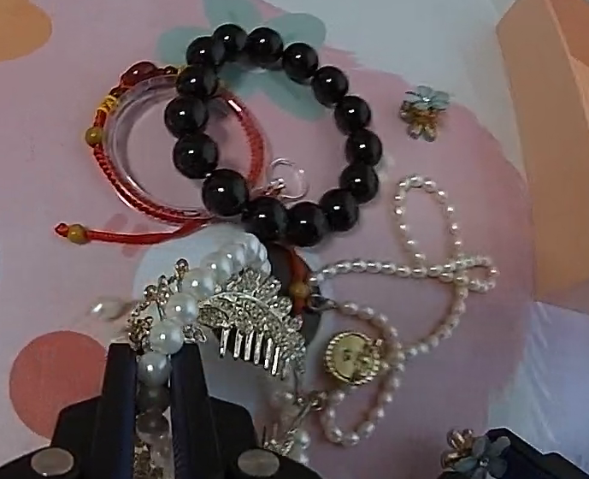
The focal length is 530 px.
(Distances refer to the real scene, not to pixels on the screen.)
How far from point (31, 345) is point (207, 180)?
75 millimetres

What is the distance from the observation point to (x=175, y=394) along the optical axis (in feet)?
0.34

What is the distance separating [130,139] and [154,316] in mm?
79

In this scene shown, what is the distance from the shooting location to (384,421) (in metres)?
0.18

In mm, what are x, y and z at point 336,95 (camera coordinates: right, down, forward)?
(19, -57, 206)

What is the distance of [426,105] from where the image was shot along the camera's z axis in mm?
219

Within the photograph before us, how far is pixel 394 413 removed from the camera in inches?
7.02

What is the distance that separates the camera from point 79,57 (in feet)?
0.60

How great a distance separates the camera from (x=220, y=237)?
17.8 centimetres

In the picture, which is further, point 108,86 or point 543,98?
point 543,98

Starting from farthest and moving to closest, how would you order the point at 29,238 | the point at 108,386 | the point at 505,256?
the point at 505,256, the point at 29,238, the point at 108,386

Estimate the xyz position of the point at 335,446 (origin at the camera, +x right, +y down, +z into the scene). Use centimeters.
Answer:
(1.7, 6.8, 16.7)

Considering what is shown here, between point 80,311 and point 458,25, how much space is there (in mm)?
247

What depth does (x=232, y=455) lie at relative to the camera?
85 mm

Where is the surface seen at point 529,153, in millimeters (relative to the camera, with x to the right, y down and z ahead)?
(121, -41, 245)

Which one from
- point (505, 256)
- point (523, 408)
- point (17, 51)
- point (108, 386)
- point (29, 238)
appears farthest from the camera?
point (505, 256)

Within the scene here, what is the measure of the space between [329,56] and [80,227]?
0.440 ft

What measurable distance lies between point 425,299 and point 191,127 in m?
0.11

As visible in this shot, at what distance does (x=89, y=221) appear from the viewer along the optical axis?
163 mm

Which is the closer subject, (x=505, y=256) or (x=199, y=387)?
(x=199, y=387)

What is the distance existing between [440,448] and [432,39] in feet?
0.64

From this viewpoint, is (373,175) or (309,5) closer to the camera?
(373,175)

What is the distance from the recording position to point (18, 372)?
0.14 m
